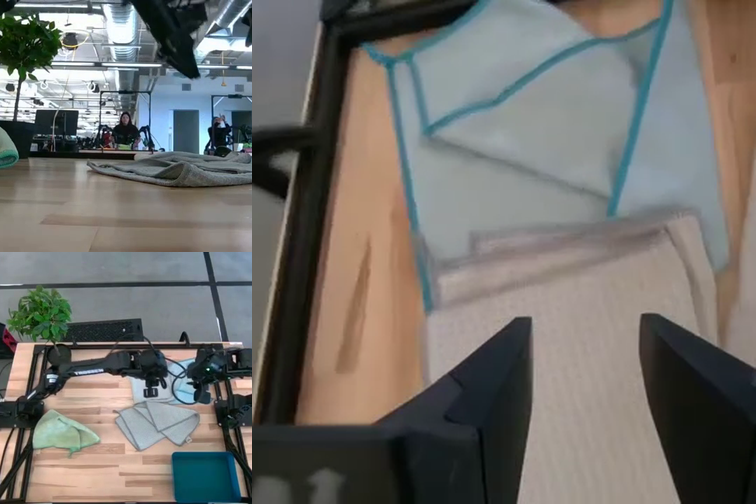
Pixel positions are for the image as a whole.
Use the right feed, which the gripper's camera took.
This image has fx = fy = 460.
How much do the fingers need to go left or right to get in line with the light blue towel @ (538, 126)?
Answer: Looks like 1.4 cm left.
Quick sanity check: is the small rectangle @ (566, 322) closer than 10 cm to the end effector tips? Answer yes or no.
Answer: no
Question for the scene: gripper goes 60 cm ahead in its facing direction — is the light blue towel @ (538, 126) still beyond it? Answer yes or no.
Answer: no
